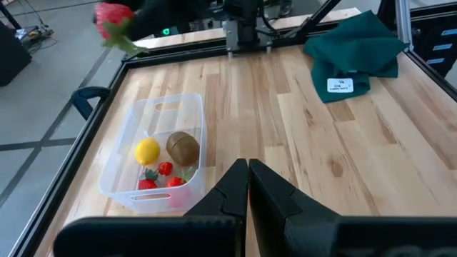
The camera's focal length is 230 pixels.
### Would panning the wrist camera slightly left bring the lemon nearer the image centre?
Yes.

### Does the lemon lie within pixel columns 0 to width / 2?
Yes.

